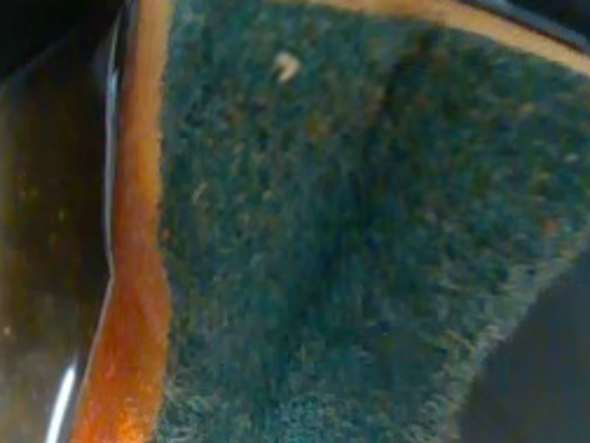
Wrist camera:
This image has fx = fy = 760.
### Depth estimate for the green-and-orange sponge at (342, 317), please. No need to be exact.
88 millimetres.

### Relative to the camera, is point (57, 343) nearer than point (15, 1)? Return a boolean.
False

### distance camera point (317, 256)
No need to be exact.
Somewhere near 83 millimetres.

### I'd like the distance from the camera to point (249, 191). No need to be exact.
Close to 76 millimetres.

### From where the camera stands, is point (406, 439) or point (232, 38) closer?
Point (232, 38), by the look of it.

### Depth to point (139, 341), please. No need to be exact.
Around 86 millimetres.

